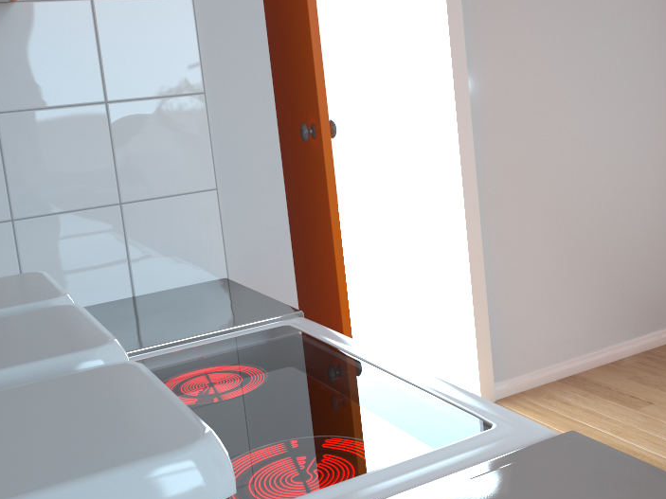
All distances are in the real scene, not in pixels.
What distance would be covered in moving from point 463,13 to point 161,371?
217cm

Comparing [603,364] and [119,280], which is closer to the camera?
[119,280]

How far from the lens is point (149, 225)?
62.6 inches

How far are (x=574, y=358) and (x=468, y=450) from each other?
8.85 feet

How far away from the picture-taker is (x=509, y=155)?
10.1ft

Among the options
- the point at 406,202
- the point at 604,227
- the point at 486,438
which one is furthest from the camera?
the point at 406,202

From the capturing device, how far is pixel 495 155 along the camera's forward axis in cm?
307

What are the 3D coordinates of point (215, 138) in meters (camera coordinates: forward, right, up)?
(1.63, -0.23, 0.22)

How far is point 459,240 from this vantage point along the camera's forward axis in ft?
39.4

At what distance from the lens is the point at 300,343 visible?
1181 millimetres

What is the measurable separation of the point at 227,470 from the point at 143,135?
1423 millimetres

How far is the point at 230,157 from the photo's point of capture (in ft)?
5.41

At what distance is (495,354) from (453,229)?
32.4ft

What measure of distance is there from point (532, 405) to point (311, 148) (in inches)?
66.8

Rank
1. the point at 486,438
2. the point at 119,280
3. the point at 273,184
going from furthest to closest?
the point at 273,184 → the point at 119,280 → the point at 486,438

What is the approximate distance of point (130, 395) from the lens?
243mm

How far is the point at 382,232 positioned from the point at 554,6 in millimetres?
10316

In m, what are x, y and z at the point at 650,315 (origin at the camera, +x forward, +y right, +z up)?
(3.52, 1.34, -0.28)

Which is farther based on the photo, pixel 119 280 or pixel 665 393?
pixel 665 393

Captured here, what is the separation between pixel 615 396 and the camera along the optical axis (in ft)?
10.1

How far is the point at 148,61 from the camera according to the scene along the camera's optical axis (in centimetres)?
155

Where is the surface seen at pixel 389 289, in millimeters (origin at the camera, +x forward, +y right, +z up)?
(9631, 653, -452)

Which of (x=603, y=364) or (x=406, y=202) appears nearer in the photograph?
(x=603, y=364)
